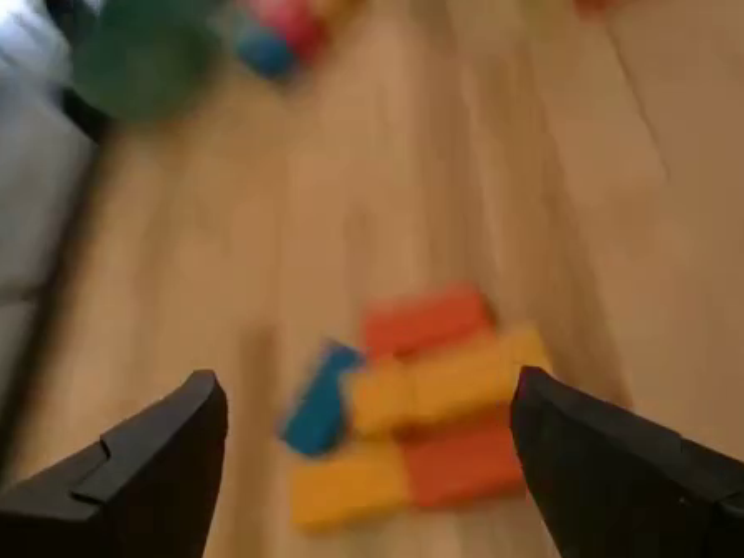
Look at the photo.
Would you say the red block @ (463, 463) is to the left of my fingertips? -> no
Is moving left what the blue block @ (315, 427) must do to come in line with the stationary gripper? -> no
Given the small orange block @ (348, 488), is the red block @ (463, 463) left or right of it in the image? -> right
